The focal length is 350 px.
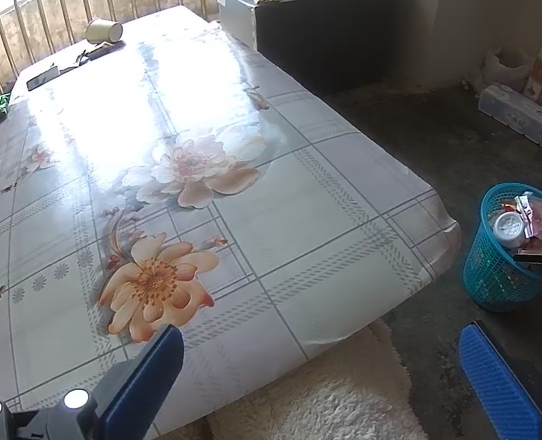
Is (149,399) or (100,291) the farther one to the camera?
(100,291)

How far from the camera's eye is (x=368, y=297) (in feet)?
0.676

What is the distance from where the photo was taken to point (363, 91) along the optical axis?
126.2 cm

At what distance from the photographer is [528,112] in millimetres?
1003

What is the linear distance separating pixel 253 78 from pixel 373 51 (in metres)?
0.992

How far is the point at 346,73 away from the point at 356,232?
44.47 inches

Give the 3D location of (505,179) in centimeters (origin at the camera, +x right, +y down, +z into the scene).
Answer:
(72.8, -13.6, 90.7)

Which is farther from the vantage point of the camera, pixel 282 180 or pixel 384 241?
pixel 282 180

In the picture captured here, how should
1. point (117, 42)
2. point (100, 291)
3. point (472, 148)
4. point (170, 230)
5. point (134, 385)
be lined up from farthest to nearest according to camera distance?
point (472, 148)
point (117, 42)
point (170, 230)
point (100, 291)
point (134, 385)

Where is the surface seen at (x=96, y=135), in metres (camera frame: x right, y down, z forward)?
(-0.204, -0.097, 0.355)

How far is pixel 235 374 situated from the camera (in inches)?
7.13

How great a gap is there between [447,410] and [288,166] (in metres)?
0.576

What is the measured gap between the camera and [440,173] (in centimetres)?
93.9

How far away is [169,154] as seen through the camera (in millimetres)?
314

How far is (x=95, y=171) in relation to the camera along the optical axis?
1.019ft

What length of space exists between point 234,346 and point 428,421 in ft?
1.810

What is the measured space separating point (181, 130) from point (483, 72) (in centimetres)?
146.1

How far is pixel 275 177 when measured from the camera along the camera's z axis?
27.7 centimetres

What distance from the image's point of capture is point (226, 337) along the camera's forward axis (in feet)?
0.643

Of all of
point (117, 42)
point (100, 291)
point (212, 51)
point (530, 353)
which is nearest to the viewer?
point (100, 291)

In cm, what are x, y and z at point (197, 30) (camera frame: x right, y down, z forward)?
(-14.3, -34.0, 55.3)

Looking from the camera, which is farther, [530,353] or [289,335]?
[530,353]

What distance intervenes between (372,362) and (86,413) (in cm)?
19.5
